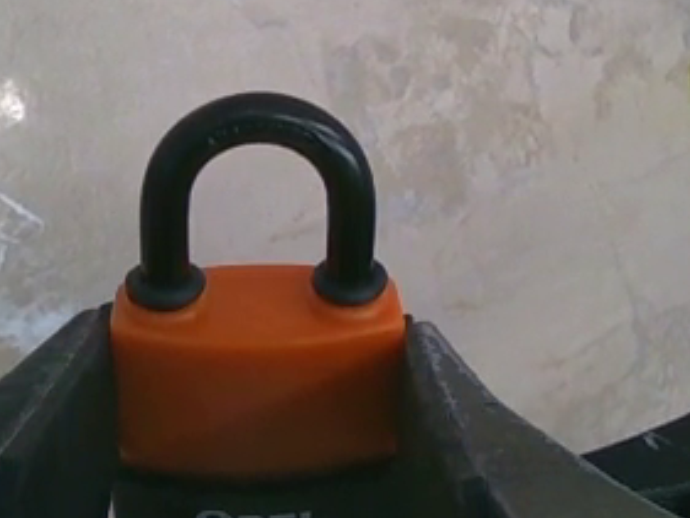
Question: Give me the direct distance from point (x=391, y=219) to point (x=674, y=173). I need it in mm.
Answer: 235 millimeters

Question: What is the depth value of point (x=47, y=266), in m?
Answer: 0.287 meters

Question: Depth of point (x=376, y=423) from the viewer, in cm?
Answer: 13.8 centimeters

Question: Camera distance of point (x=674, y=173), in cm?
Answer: 55.0 centimeters

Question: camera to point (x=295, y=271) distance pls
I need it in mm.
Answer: 142 millimeters

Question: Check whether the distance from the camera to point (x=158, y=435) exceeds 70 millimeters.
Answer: yes

